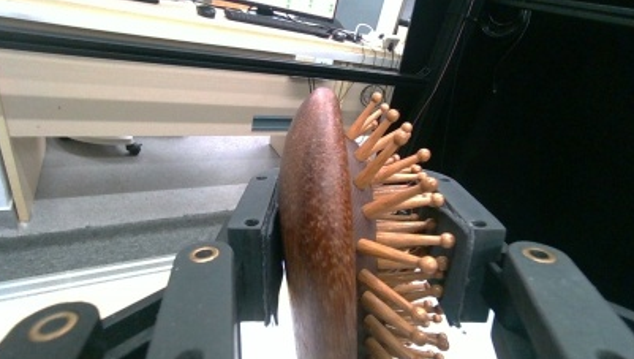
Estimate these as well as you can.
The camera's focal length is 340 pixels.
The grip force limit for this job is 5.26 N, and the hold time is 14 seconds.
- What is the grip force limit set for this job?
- 5.26 N
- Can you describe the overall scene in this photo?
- A dark gripper is holding a brown wooden hairbrush with many round-tipped wooden bristles. Behind it is a light-coloured desk with a keyboard and a screen, standing on a grey floor. The right side of the background is mostly black.
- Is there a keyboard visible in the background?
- Yes, a dark keyboard can be seen in the background.
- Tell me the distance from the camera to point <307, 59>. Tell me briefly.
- 1.32 metres.
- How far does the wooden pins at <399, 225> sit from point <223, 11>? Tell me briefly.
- Looks like 1.48 metres.
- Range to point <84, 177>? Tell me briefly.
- Depth: 1.46 metres.
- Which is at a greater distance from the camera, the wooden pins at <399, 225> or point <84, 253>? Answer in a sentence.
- Point <84, 253> is further away.
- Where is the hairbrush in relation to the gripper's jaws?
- The hairbrush is between the two jaws of the gripper.
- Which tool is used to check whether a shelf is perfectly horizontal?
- A spirit level
